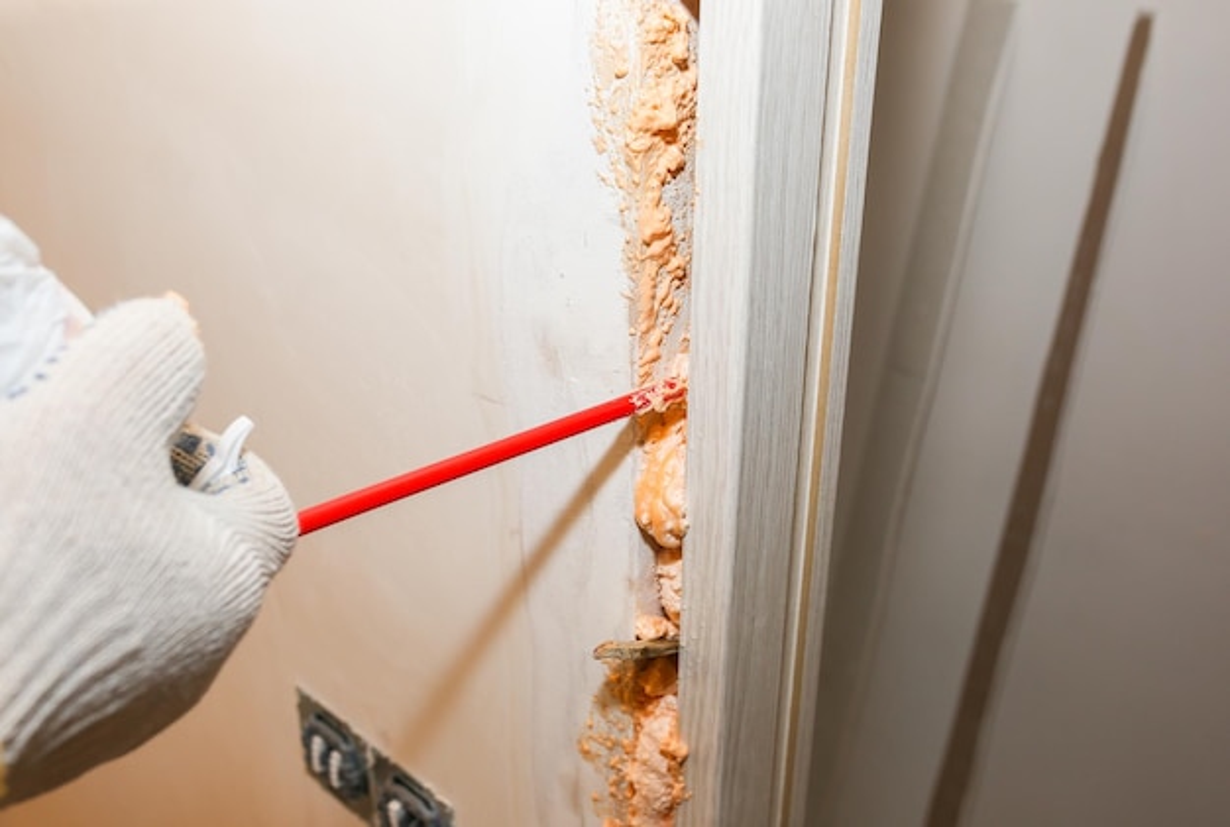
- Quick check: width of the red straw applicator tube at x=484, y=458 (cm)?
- Just about 0.9 cm.
